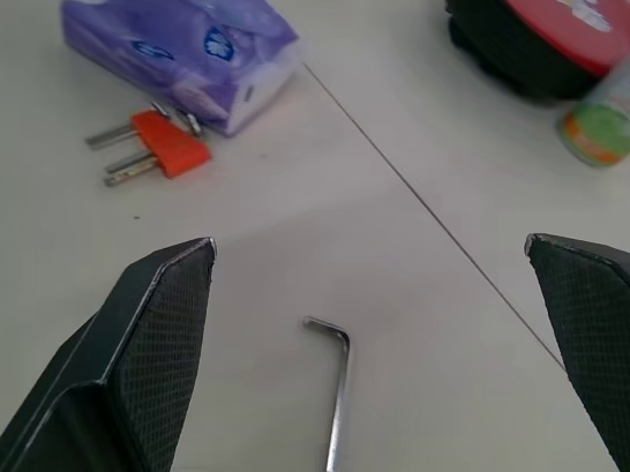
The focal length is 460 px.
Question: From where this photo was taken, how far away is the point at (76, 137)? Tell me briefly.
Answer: Estimated at 24.7 cm.

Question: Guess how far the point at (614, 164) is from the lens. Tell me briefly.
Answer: Around 42.1 cm.

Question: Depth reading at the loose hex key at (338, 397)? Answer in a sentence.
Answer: The depth is 21.1 cm.

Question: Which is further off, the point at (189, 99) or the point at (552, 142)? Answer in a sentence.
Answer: The point at (552, 142) is farther.

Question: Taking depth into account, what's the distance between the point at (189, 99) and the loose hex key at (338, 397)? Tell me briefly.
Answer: Around 18.7 cm, point to point.

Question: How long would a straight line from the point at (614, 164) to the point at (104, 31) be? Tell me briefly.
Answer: Straight line: 43.6 cm.

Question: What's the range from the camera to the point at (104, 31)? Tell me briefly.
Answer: Around 26.2 cm.

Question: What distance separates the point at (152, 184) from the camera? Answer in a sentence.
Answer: The depth is 24.8 cm.

